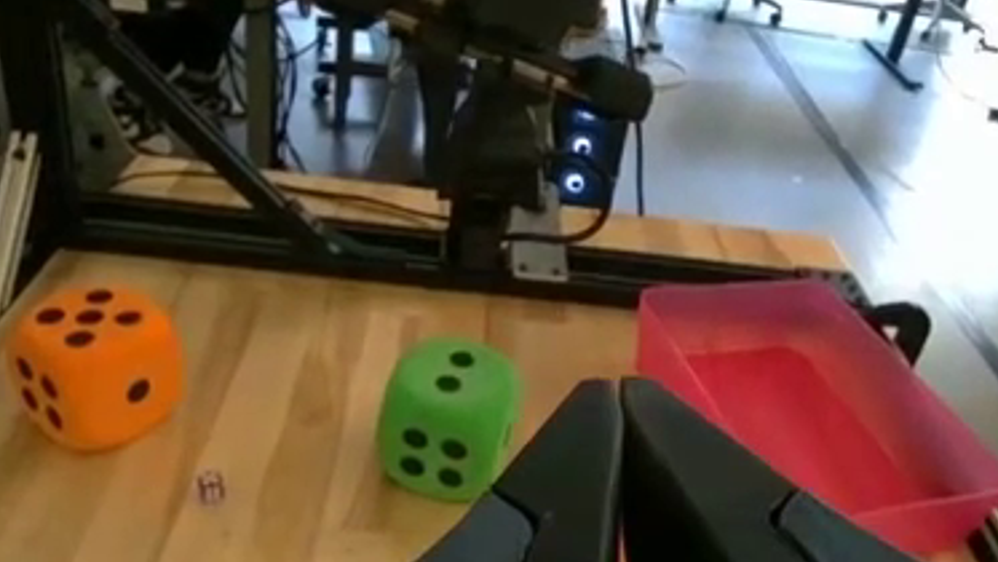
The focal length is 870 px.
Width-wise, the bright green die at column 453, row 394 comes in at 8.0 cm.
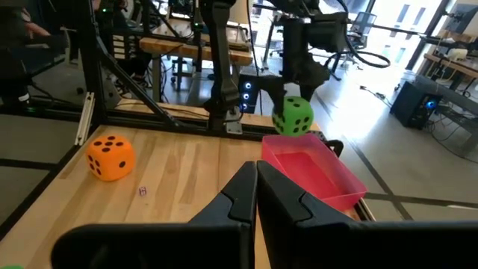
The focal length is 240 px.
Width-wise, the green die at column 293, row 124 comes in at 9.6 cm.
